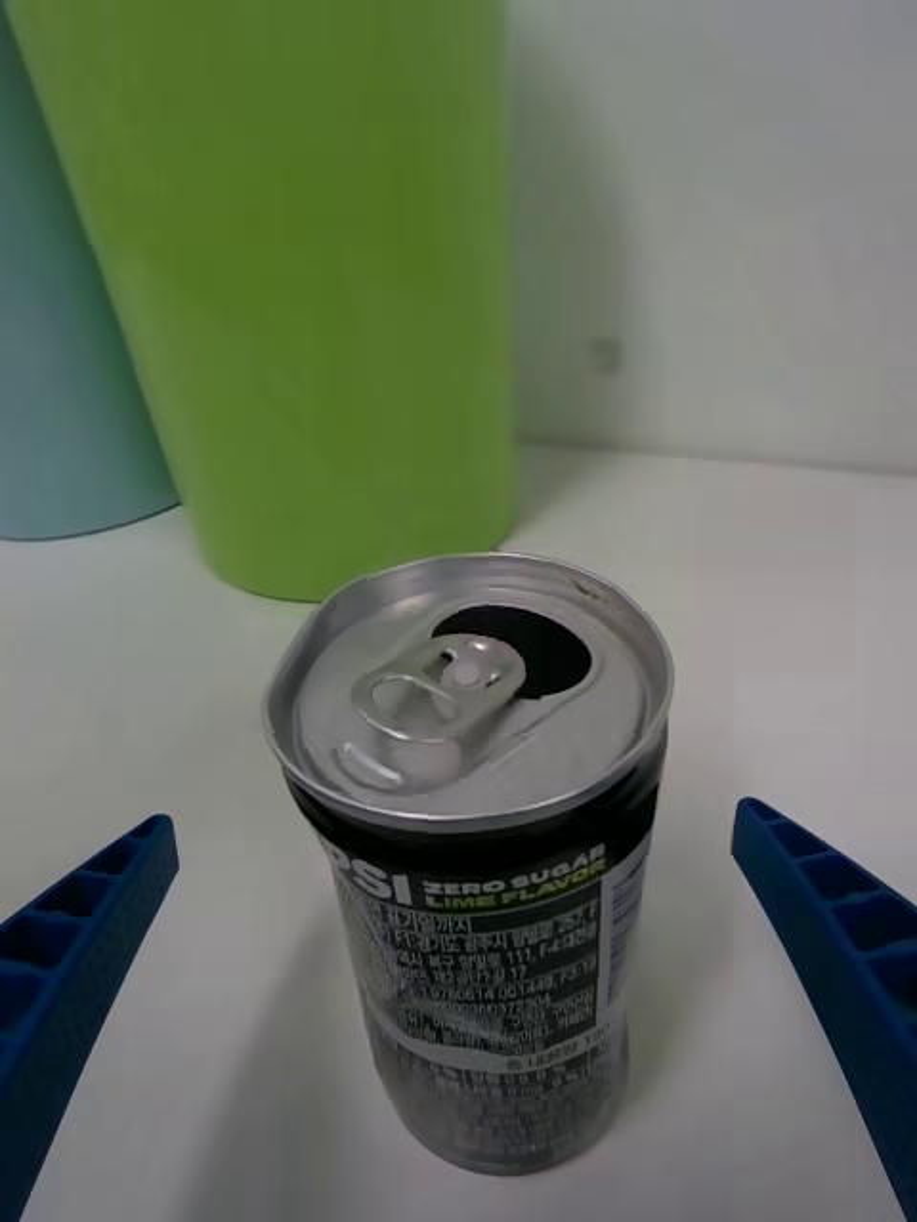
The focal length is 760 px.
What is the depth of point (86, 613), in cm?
30.1
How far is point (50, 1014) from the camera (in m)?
0.091
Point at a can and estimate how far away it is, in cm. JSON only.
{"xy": [482, 787], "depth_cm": 8.1}
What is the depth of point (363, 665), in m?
0.102
